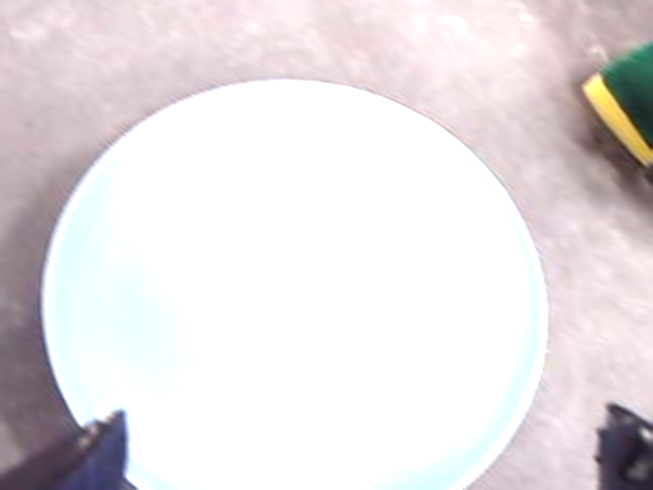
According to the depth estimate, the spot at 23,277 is 36.9 centimetres from the camera.
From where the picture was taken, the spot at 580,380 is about 37.5 centimetres away.
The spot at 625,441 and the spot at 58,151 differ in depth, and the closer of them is the spot at 625,441.
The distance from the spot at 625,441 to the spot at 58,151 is 34.4 centimetres.
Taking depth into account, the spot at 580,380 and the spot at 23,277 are 24.2 centimetres apart.
